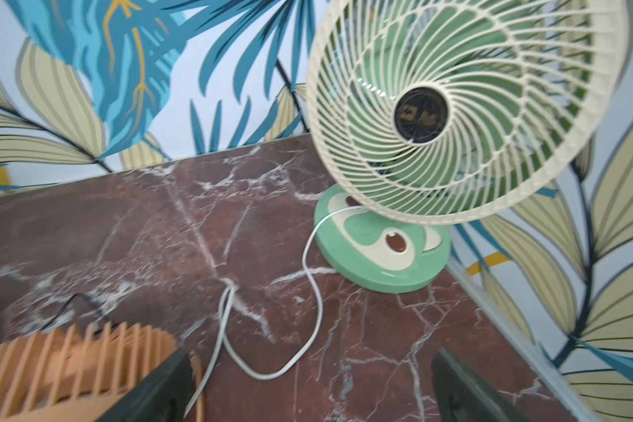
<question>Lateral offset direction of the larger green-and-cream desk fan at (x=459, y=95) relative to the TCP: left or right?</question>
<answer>right</answer>
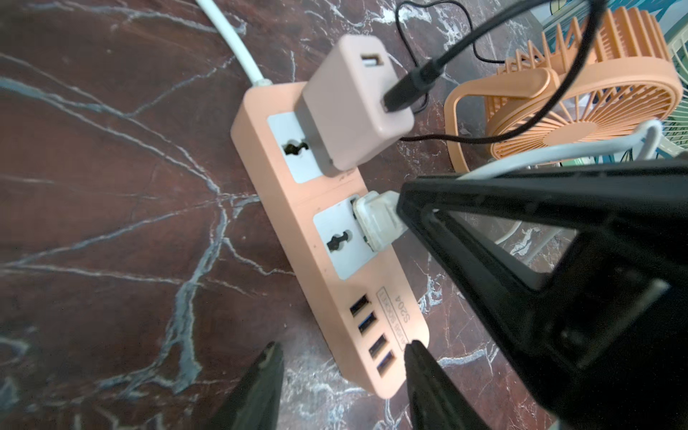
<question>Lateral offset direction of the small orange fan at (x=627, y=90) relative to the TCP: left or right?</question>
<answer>right</answer>
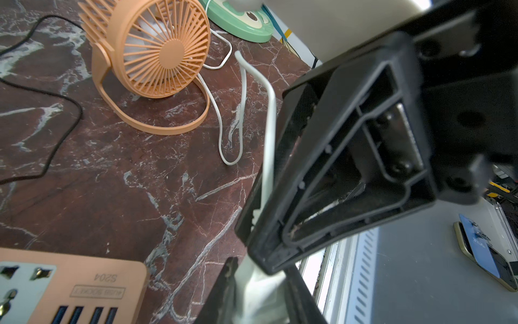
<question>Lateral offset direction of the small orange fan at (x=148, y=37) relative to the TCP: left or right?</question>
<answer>left</answer>
